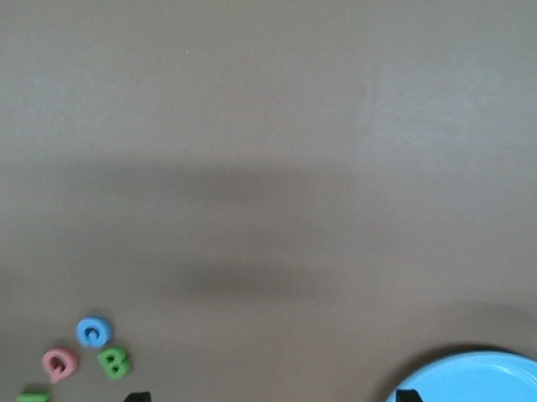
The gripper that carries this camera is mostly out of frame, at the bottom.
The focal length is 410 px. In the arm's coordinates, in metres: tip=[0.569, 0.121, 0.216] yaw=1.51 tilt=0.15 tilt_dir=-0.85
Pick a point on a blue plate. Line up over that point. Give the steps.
Blue plate: at (502, 401)
Going straight down, the gripper lands at: (313, 260)
Offset right in the image: about 0.181 m
Offset up in the image: about -0.136 m
Image right, in the arm's axes = (cos(yaw), sin(yaw)) = (cos(1.51), sin(1.51)) = (0.061, 0.998)
Image up, in the arm's axes = (-sin(yaw), cos(yaw)) = (-0.998, 0.061)
Move = offset right * image right + offset up * image up = 0.181 * (0.061, 0.998) + (-0.136) * (-0.998, 0.061) = (0.147, 0.172) m
New position = tip + move = (0.569, 0.121) + (0.147, 0.172) = (0.716, 0.293) m
Distance to move = sqrt(0.147^2 + 0.172^2) = 0.226 m
Lined up before the move (within 0.02 m)? 0.226 >= 0.02, so no
